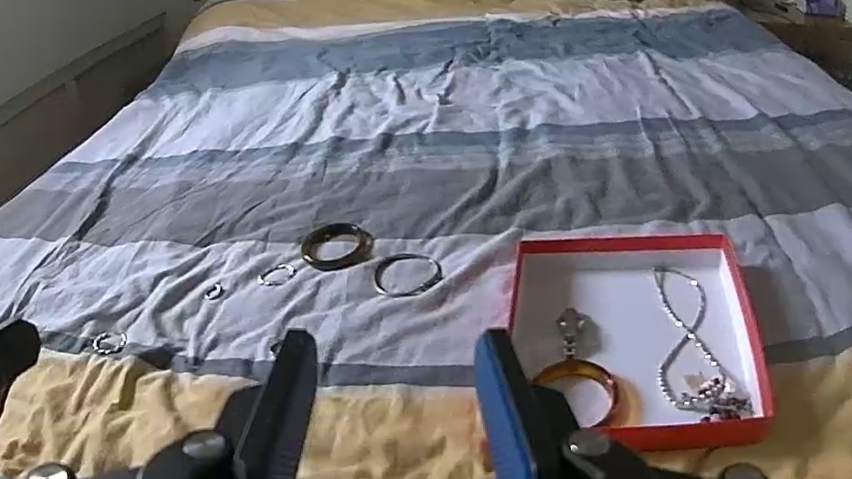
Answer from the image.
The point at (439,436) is 0.0 inches above the bed.
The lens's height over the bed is 13.8 inches.
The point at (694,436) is 0.8 inches above the bed.
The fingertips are 9.8 inches off the bed.
